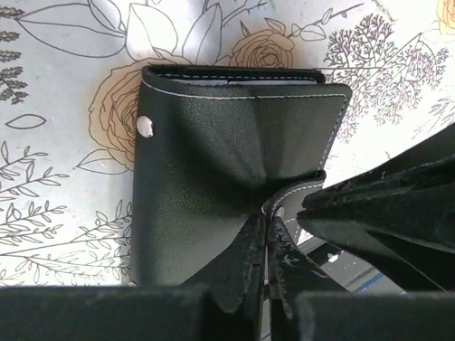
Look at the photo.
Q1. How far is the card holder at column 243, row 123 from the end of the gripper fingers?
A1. 41 millimetres

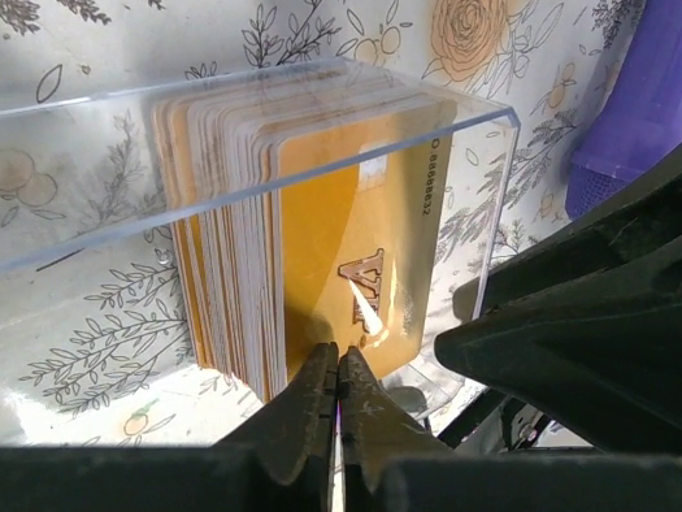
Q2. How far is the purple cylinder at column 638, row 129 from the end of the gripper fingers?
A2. 192 millimetres

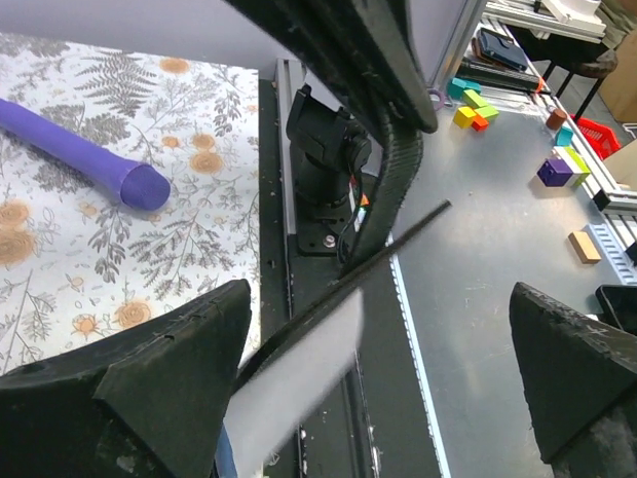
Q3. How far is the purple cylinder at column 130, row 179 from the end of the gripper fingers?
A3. 407 millimetres

